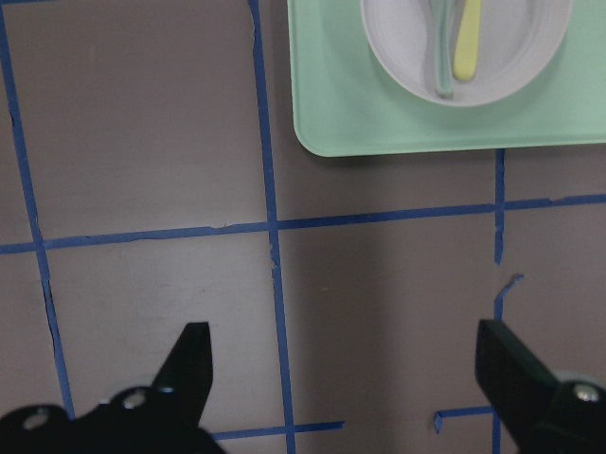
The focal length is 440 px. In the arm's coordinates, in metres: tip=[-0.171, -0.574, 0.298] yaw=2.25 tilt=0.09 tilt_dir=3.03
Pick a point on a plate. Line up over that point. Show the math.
Plate: at (523, 32)
Spot straight below the gripper: (309, 222)
Gap right in the picture ≈ 0.213 m
Gap up in the picture ≈ 0.186 m
Picture right, in the arm's axes = (cos(yaw), sin(yaw)) = (cos(2.25), sin(2.25)) = (-0.628, 0.778)
Picture up, in the arm's axes = (-sin(yaw), cos(yaw)) = (-0.778, -0.628)
Move = gap right * picture right + gap up * picture up = 0.213 * (-0.628, 0.778) + 0.186 * (-0.778, -0.628) = (-0.278, 0.049) m
New position = tip + move = (-0.171, -0.574) + (-0.278, 0.049) = (-0.449, -0.525) m
Length of the move = sqrt((-0.278)^2 + 0.049^2) = 0.282 m
Lined up to begin with (within 0.02 m)? 0.282 >= 0.02, so no
